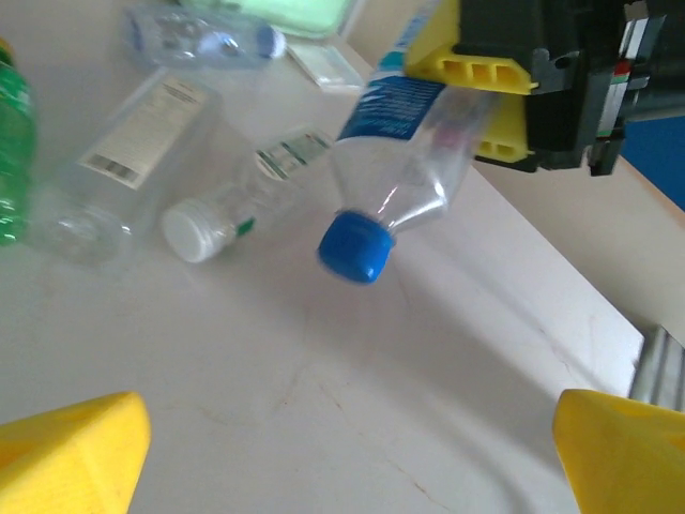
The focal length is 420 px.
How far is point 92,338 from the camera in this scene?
0.769 feet

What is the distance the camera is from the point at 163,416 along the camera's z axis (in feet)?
0.75

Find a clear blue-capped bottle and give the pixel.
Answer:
(412, 177)

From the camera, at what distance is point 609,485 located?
76mm

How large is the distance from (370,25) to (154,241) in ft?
2.08

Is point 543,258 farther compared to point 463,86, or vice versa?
point 543,258

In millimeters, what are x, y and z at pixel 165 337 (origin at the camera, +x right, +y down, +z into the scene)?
(-108, 49, 254)

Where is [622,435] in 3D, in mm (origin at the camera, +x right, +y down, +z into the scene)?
(49, 31, 72)

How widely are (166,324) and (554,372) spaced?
1.185 feet

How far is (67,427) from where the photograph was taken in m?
0.07

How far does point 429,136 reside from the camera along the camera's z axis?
182 millimetres

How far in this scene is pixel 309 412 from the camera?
26.9cm

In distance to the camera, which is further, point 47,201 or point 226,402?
point 226,402

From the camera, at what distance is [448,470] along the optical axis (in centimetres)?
29.0

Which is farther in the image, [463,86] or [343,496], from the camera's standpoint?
[343,496]

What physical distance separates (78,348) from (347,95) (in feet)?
1.52

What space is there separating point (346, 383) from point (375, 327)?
6.0 cm

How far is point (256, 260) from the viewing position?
12.73 inches
